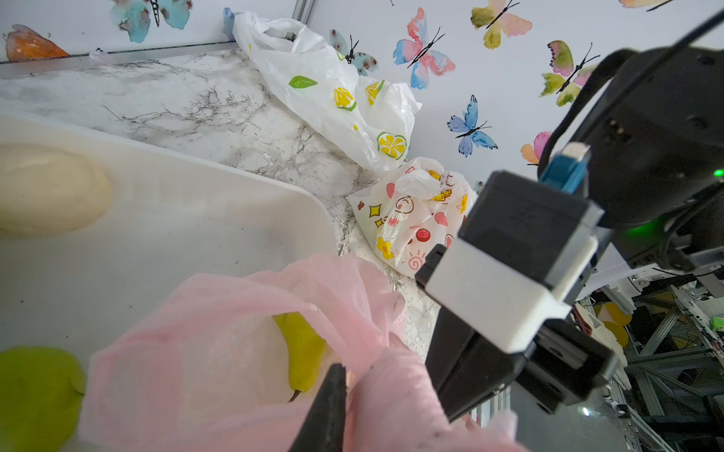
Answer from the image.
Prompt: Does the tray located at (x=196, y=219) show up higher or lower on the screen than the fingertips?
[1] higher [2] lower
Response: 1

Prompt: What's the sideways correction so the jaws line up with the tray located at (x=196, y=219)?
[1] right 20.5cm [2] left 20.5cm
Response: 2

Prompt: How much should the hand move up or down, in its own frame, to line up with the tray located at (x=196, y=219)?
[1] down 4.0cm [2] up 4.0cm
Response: 1

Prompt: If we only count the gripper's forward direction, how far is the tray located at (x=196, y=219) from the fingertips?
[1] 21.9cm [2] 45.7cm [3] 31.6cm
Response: 1

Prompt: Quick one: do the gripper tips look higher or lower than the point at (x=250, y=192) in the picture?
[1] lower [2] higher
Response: 1

